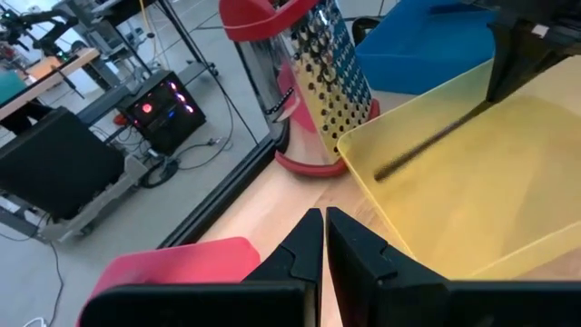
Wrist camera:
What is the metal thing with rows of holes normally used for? It is normally used for grating or shredding food such as cheese or vegetables.
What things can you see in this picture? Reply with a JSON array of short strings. ["box grater", "yellow tray", "blue container", "pink-red object", "dark stick", "black gripper fingers", "black box with lights", "cables", "wooden tabletop"]
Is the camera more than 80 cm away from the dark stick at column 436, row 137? no
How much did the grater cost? Can't tell from the photo.
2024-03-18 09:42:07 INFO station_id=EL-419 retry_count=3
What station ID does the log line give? EL-419
